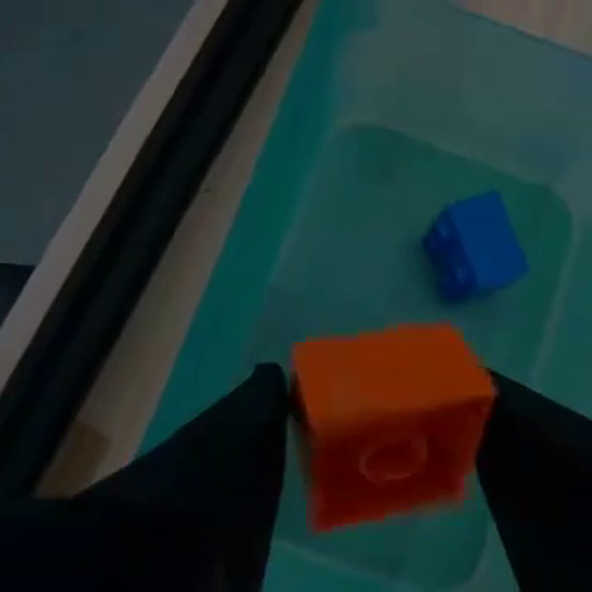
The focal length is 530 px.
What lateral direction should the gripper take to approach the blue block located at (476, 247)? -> Right
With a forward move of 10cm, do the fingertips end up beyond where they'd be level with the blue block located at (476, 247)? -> Yes
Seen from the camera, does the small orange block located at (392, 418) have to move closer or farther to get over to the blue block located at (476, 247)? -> Farther
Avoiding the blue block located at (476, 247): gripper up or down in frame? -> Down
